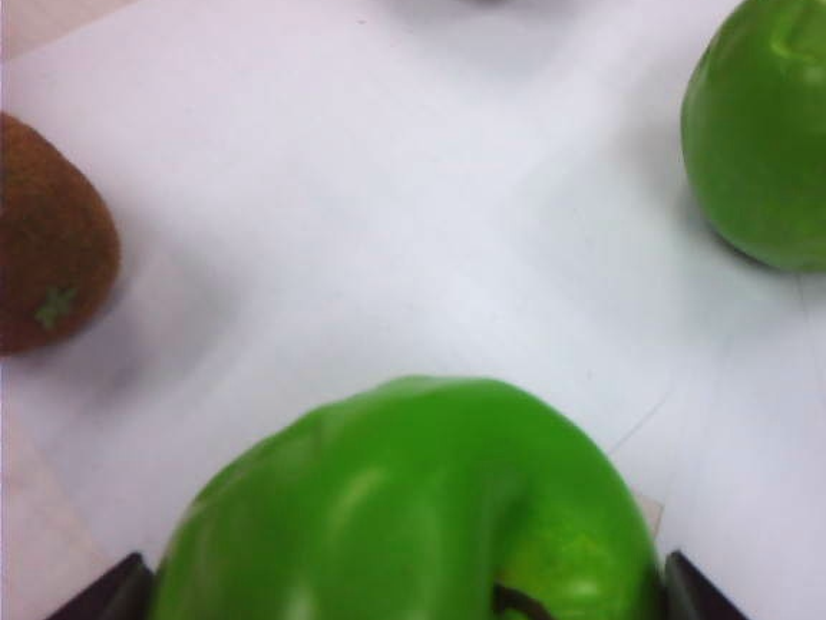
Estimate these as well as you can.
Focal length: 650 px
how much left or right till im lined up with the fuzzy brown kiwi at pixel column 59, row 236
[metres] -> 0.077 m left, approximately.
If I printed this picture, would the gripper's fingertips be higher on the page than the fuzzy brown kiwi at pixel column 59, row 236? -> No.
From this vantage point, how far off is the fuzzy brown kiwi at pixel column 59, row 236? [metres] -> Roughly 0.136 m.
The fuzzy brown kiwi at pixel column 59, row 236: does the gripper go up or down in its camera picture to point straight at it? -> Camera frame says up.
